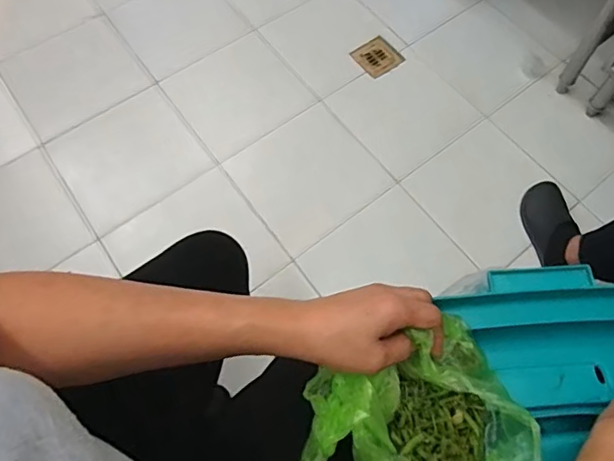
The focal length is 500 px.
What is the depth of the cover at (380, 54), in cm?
138.7
